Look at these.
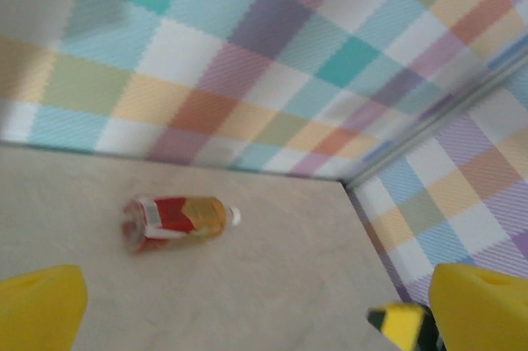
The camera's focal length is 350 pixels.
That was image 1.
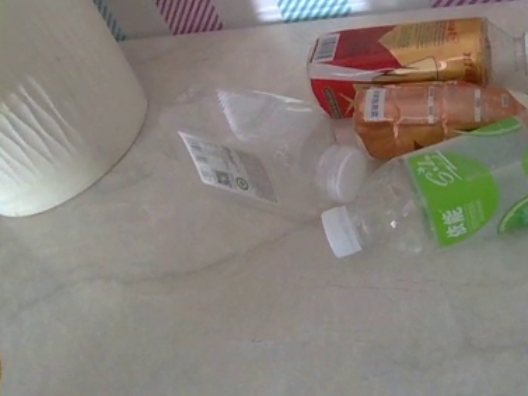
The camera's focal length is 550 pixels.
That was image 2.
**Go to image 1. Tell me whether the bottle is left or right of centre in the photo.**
left

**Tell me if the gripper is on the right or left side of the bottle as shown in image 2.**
left

